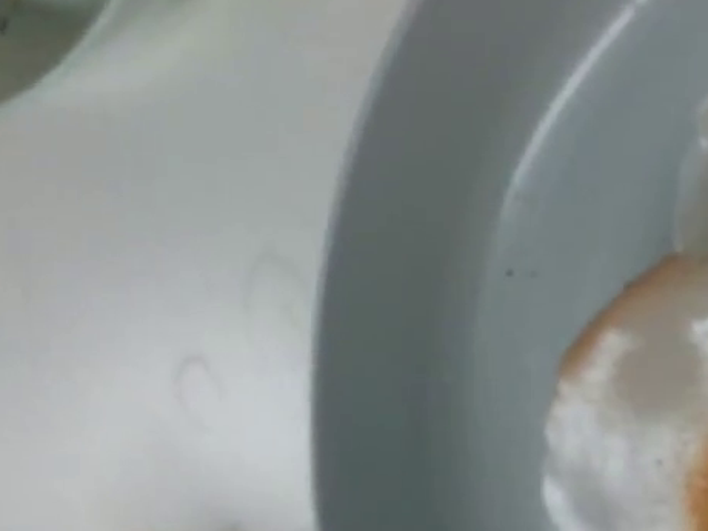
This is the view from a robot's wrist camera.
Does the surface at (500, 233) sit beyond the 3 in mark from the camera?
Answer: Yep
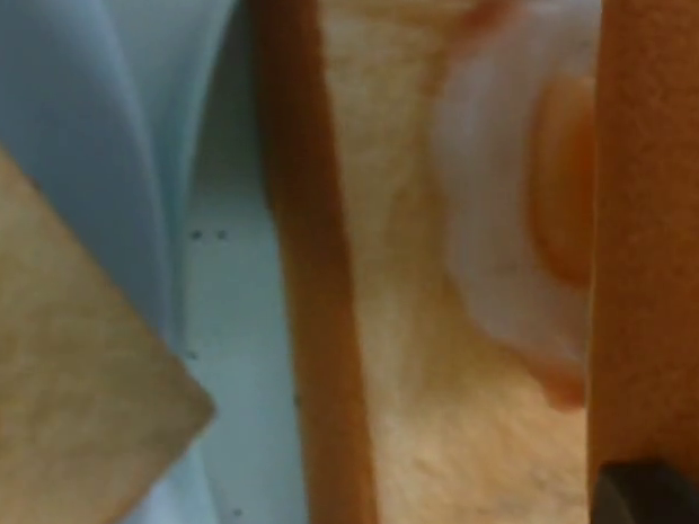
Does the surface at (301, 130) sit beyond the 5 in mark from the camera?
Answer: Yep
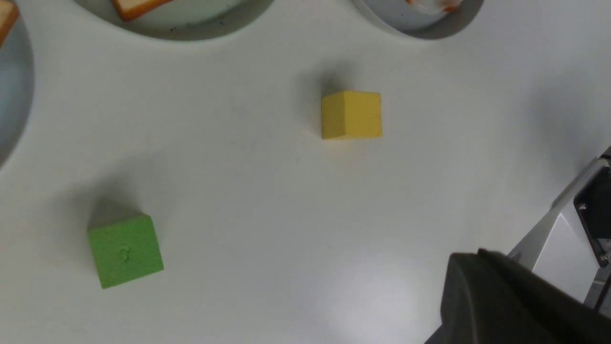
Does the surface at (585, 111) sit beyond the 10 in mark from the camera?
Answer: Yep
